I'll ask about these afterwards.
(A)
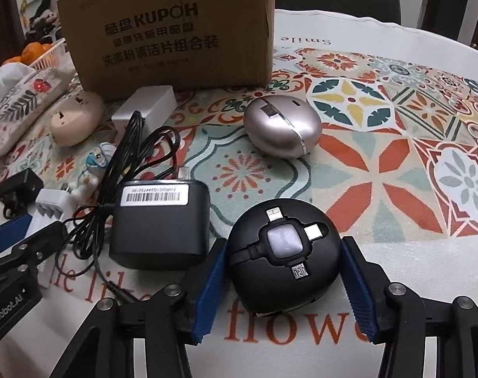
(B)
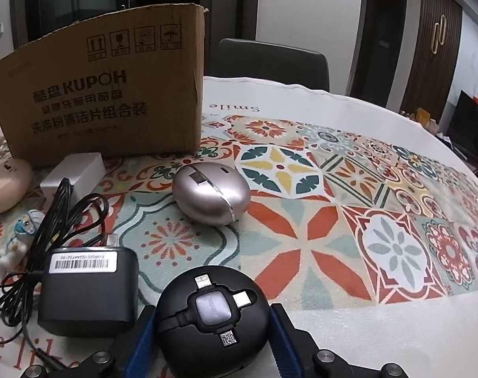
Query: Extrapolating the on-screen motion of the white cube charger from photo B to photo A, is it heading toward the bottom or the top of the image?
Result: The top.
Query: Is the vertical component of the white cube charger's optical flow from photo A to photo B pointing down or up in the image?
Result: Down.
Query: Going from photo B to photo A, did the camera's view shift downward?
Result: Yes.
